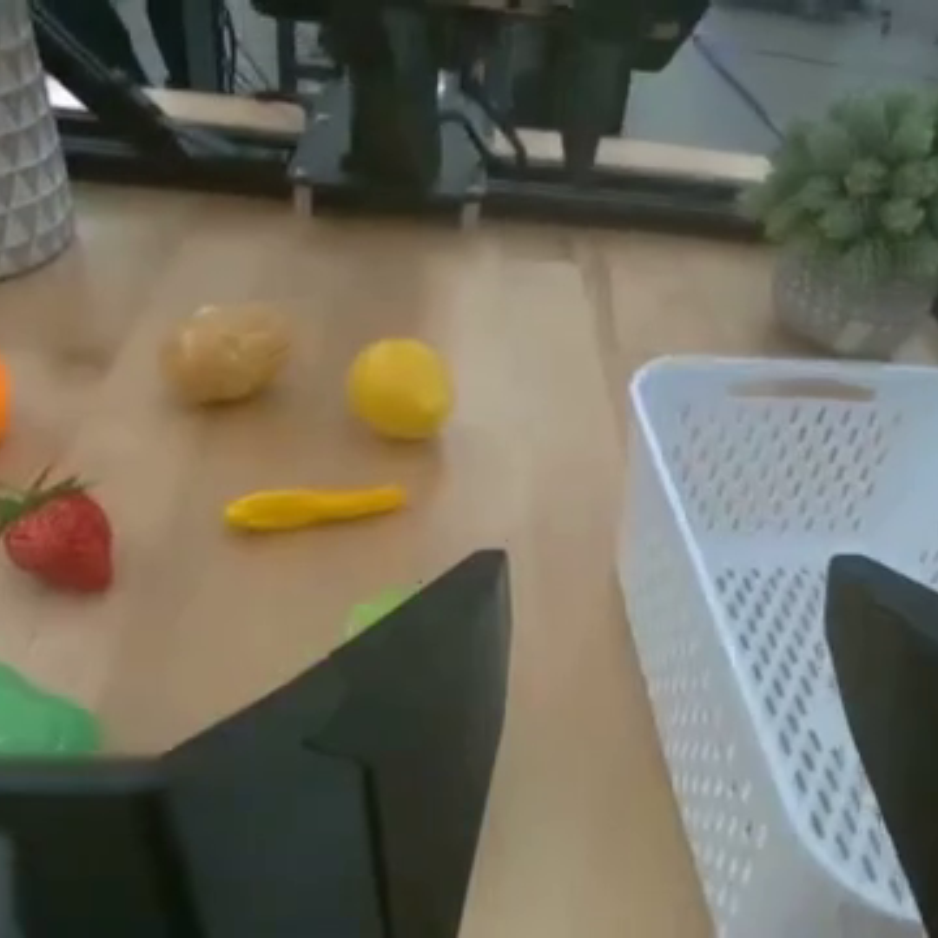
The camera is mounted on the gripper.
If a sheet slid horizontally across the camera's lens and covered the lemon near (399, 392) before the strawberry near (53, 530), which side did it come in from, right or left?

right

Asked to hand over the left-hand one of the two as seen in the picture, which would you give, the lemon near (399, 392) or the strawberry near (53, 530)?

the strawberry

